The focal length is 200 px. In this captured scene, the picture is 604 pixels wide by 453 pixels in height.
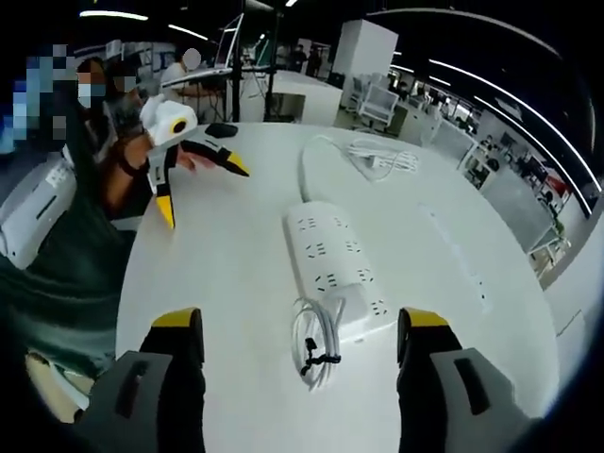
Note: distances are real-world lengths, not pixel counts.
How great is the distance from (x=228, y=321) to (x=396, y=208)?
15.09 inches

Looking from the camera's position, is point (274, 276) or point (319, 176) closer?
point (274, 276)

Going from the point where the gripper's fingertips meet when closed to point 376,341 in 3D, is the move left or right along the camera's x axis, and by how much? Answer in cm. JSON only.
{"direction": "right", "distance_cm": 8.1}

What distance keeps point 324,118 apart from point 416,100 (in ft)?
8.674

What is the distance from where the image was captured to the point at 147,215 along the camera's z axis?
0.273 meters

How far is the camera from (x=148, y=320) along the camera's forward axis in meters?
0.168

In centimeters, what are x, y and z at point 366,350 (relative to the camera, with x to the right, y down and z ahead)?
(7.8, 14.7, 19.4)

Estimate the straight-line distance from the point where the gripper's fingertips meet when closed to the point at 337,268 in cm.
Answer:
11.2

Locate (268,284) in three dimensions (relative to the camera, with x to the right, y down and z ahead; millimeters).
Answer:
(-40, 72, 240)

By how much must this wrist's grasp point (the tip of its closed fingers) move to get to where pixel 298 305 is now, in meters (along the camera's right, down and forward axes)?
(-0.014, 0.039, 0.098)

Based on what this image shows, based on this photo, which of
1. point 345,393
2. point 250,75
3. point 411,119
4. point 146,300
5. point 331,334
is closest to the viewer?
point 331,334

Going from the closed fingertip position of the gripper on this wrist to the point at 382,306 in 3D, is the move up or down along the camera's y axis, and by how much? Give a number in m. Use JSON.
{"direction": "down", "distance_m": 0.038}

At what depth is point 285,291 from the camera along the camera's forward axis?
0.237 m

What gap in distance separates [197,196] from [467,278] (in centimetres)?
54.9

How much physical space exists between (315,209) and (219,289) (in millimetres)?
178

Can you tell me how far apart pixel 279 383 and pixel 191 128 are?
370 mm

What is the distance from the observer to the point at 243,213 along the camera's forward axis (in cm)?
31.6

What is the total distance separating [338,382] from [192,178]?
1.375ft

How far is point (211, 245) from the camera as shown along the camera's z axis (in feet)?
0.861

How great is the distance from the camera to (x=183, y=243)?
0.836 ft

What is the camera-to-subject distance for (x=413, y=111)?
2.250 metres

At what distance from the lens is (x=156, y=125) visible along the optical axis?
201mm

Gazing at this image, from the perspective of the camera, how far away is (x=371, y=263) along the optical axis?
11.21 inches

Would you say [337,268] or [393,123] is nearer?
[337,268]

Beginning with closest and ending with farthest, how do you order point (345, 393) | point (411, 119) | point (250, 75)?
point (345, 393) → point (250, 75) → point (411, 119)

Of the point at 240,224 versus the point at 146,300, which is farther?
the point at 240,224

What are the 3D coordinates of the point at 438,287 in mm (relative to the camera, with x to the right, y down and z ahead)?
(234, 103, 269)
